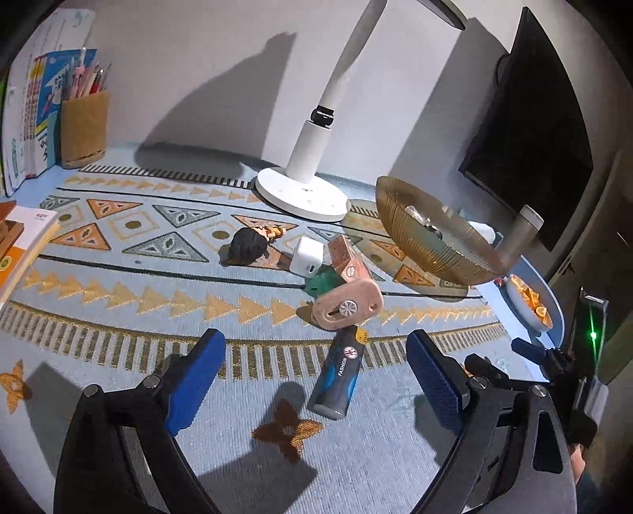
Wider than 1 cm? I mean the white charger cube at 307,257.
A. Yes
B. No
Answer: A. Yes
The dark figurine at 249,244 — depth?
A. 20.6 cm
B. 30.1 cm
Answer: A. 20.6 cm
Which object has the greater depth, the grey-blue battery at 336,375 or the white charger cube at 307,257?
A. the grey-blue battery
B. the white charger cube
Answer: B. the white charger cube
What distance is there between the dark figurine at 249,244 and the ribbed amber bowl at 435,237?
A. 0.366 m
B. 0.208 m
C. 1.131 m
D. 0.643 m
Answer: B. 0.208 m
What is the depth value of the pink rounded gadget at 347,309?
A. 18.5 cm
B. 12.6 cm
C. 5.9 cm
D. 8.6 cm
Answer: A. 18.5 cm
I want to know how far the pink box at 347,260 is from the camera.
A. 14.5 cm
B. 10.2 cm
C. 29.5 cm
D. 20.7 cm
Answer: D. 20.7 cm
